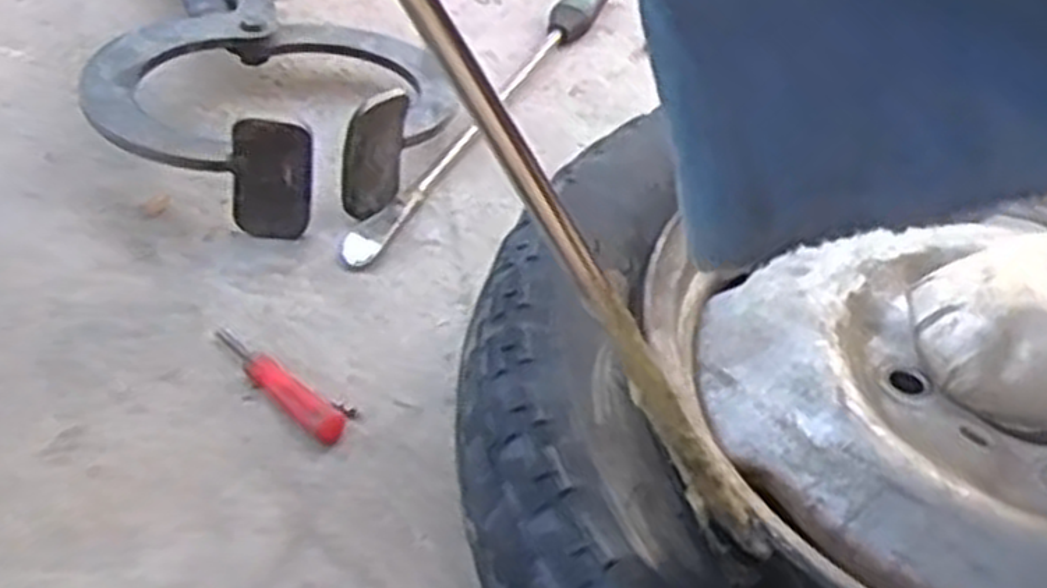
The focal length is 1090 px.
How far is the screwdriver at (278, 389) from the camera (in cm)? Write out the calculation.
Edges: (215, 333), (342, 435)
Physical span parallel to the image plane ~ 7.4 cm
Apparent span = sqrt((342 - 215)**2 + (435 - 333)**2) = 163 px
Distance from the camera = focal length * physical span / apparent span = 1090 * 7.4 / 163 = 49.5 cm
